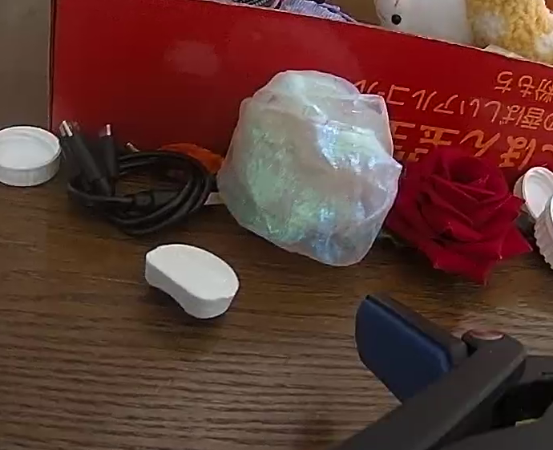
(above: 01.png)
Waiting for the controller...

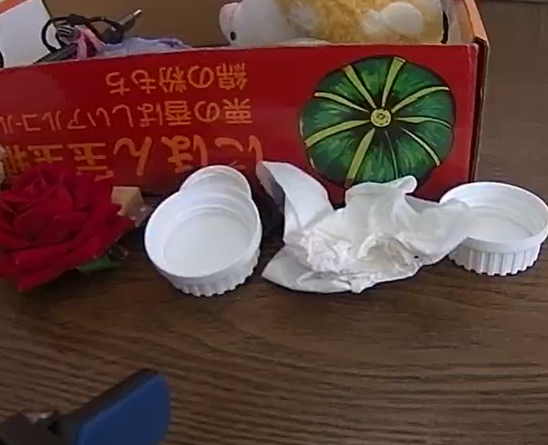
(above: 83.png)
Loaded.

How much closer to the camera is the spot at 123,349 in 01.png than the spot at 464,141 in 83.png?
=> 0.058 m
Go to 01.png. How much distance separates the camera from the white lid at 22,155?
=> about 0.210 m
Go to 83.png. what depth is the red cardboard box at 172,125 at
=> about 0.242 m
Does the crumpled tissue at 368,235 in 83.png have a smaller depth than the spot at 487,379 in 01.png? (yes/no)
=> no
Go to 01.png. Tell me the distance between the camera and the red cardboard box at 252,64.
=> about 0.218 m
